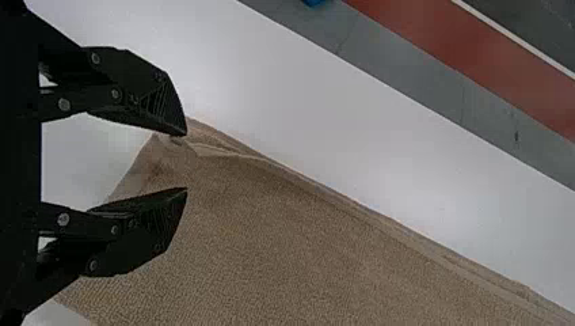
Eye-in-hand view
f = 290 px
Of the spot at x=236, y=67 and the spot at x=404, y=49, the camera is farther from the spot at x=404, y=49.
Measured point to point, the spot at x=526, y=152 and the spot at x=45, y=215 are 2.33 m apart.
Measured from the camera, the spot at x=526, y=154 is 1.81 m away.
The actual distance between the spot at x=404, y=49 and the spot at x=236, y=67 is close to 1.88 m.
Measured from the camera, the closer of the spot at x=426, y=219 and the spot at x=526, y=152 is the spot at x=426, y=219.
